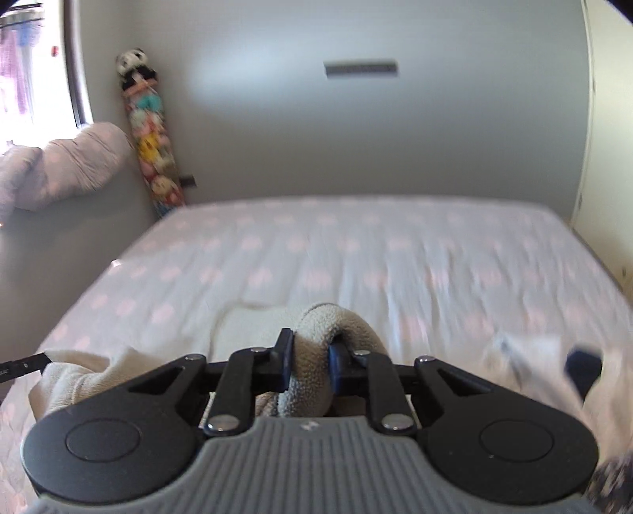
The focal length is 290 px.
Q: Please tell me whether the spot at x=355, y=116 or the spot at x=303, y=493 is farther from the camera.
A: Farther: the spot at x=355, y=116
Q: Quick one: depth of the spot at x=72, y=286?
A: It's roughly 1.38 m from the lens.
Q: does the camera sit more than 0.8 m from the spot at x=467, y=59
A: yes
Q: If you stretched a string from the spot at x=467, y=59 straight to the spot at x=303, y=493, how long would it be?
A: Around 1.99 m, point to point.
